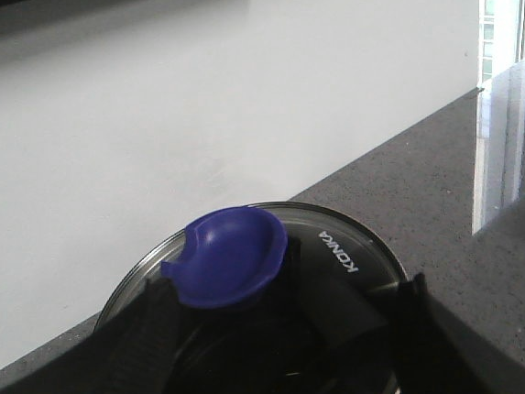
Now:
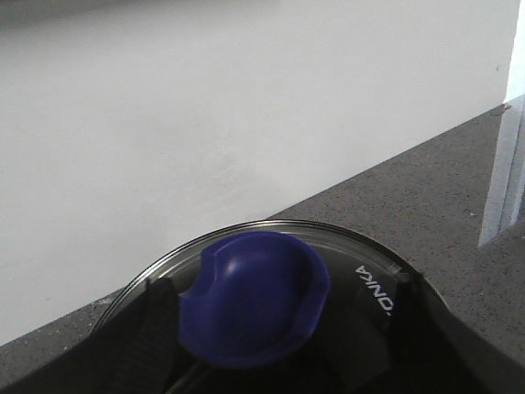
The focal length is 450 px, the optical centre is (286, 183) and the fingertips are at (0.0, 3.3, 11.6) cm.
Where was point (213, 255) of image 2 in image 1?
[194, 229]
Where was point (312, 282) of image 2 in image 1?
[274, 239]
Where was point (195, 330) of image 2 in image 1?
[186, 288]
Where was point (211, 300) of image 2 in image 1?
[196, 264]
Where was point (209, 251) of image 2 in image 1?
[191, 227]
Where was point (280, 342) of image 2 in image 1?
[248, 282]
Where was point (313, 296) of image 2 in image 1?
[275, 249]
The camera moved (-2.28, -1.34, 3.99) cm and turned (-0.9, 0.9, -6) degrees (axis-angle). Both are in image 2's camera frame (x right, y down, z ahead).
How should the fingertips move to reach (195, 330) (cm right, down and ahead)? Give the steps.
In image 1: (186, 288)
Lens distortion: small
Without the rotation = (186, 288) rotated by (0.9, -0.9, 6) degrees = (169, 270)
Shift in y = 270 − 330 = -60 px
Pixels from centre = 270 − 183 = 87 px
Depth = (focal length × move down − pixels from centre × move ahead) ÷ shift = (450 × (-1.34) − 87 × 3.99) ÷ (-60) = (-603 − 347.13) ÷ (-60) = -950.13 ÷ (-60) = 15.8 cm
Right of the camera = (x − centre x) × depth ÷ focal length = (195 − 286) × 15.8 ÷ 450 = -3.2 cm
Down from the camera = (y − centre y) × depth ÷ focal length = (330 − 183) × 15.8 ÷ 450 = 5.2 cm
Offset = (right, down, depth) − fingertips = (-3.2, 5.2, 15.8) − (0.0, 3.3, 11.6) = (-3.2, 1.9, 4.2) cm
Would closing now pinch that exact spot? no
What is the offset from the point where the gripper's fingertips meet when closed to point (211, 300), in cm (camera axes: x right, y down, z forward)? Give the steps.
In image 1: (196, 264)
Lens distortion: small
Without the rotation = (196, 264) rotated by (0.9, -0.9, 6) degrees = (181, 247)
Shift in y = 247 − 300 = -53 px
Pixels from centre = 247 − 183 = 64 px
Depth = (focal length × move down − pixels from centre × move ahead) ÷ shift = (450 × (-1.34) − 64 × 3.99) ÷ (-53) = (-603 − 255.36) ÷ (-53) = -858.36 ÷ (-53) = 16.2 cm
Right of the camera = (x − centre x) × depth ÷ focal length = (211 − 286) × 16.2 ÷ 450 = -2.7 cm
Down from the camera = (y − centre y) × depth ÷ focal length = (300 − 183) × 16.2 ÷ 450 = 4.2 cm
Offset = (right, down, depth) − fingertips = (-2.7, 4.2, 16.2) − (0.0, 3.3, 11.6) = (-2.7, 0.9, 4.6) cm
Would closing now pinch that exact spot? no
